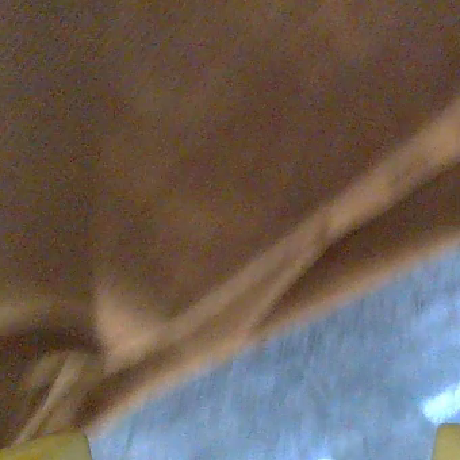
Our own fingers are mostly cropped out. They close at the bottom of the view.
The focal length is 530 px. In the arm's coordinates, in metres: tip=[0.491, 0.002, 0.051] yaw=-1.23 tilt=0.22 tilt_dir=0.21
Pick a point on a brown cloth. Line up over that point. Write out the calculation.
Brown cloth: at (135, 149)
Spot straight below the gripper: (257, 386)
Error right in the image ≈ -0.023 m
Error up in the image ≈ 0.054 m
Image right, in the arm's axes = (cos(yaw), sin(yaw)) = (cos(-1.23), sin(-1.23)) = (0.334, -0.942)
Image up, in the arm's axes = (-sin(yaw), cos(yaw)) = (0.942, 0.334)
Move = error right * image right + error up * image up = -0.023 * (0.334, -0.942) + 0.054 * (0.942, 0.334) = (0.043, 0.040) m
New position = tip + move = (0.491, 0.002) + (0.043, 0.040) = (0.534, 0.042) m
Length of the move = sqrt(0.043^2 + 0.040^2) = 0.059 m
Lined up before moving (within 0.02 m)? 0.059 >= 0.02, so no
